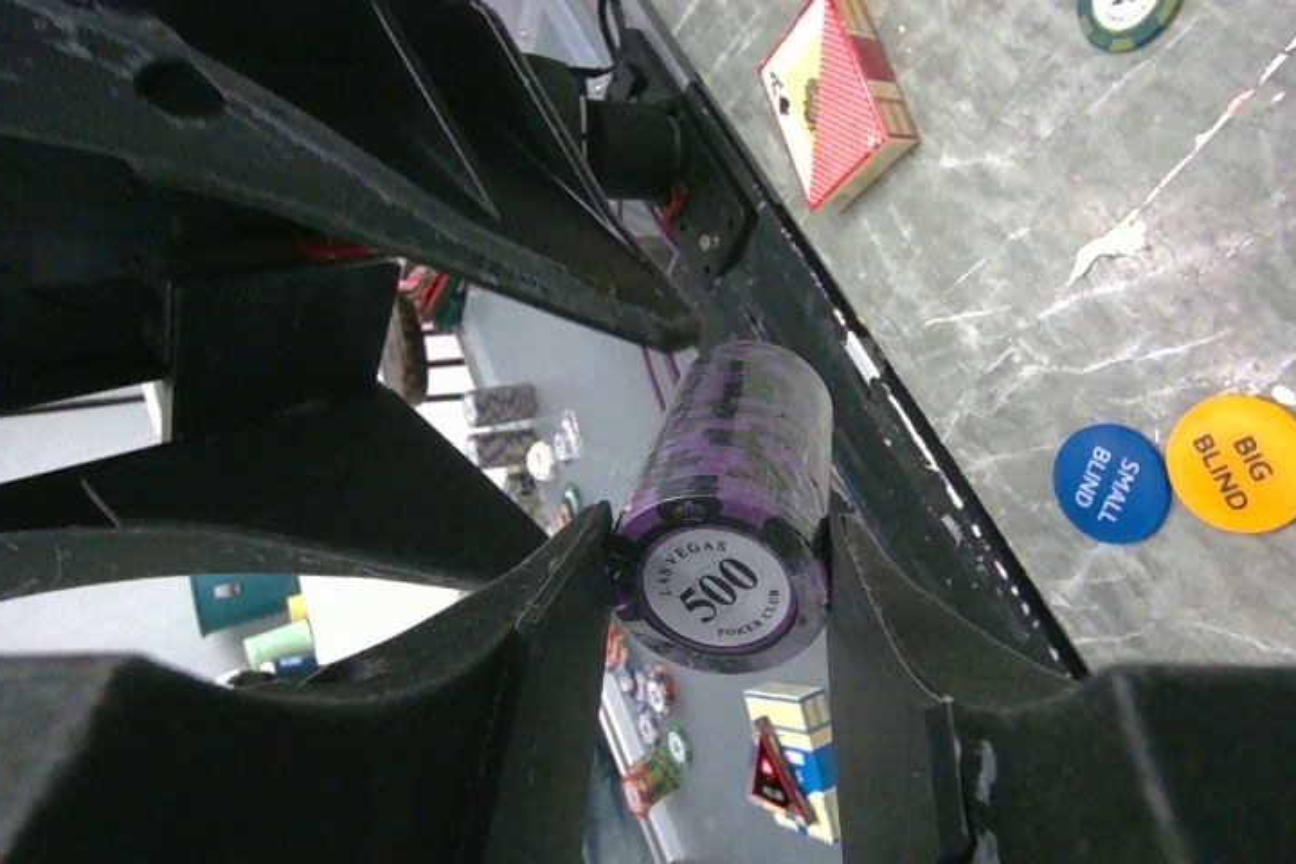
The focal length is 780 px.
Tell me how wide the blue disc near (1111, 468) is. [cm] A grasp on the blue disc near (1111, 468) requires a jaw opening of about 4.4 cm.
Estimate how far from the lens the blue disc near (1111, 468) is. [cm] The depth at the blue disc near (1111, 468) is 31.1 cm.
